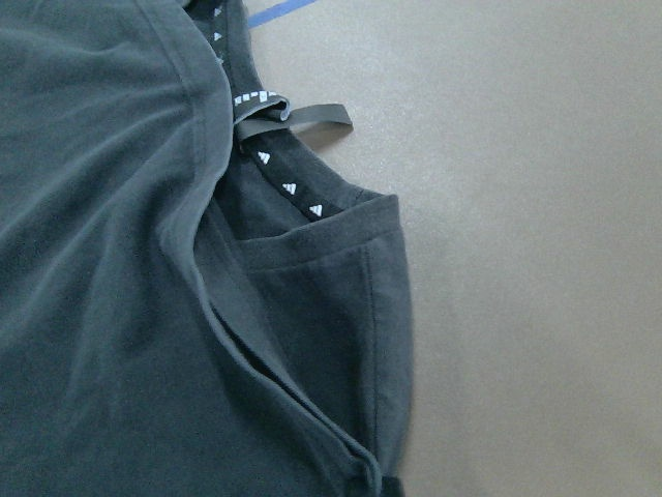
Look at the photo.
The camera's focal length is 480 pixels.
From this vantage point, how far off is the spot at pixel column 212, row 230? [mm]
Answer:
203 mm
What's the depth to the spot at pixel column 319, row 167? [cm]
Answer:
21.7 cm
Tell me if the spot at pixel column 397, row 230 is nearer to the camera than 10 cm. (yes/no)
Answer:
no
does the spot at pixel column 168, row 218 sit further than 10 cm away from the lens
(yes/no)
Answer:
yes
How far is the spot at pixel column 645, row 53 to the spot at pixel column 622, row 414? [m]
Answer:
0.166 m
